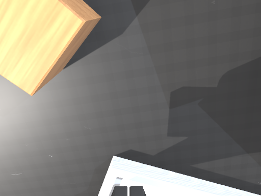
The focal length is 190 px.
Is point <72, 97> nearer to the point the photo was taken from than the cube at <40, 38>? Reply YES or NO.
NO
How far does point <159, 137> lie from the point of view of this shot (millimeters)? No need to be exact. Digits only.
106
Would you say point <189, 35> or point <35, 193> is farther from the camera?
point <35, 193>
